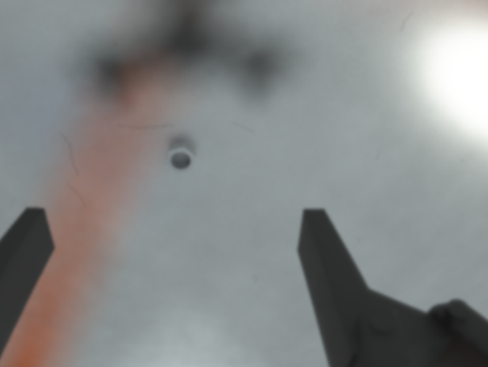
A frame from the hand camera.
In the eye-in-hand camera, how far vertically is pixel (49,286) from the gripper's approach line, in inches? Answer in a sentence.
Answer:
Shift 3 inches down to line up.
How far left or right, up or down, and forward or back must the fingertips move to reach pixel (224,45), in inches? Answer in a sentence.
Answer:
Move the gripper 1 inch right, 1 inch up and 2 inches forward.
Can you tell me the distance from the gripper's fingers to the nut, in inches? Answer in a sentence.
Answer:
That's about 2 inches.
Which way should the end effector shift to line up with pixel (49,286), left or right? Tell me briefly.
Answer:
Left.
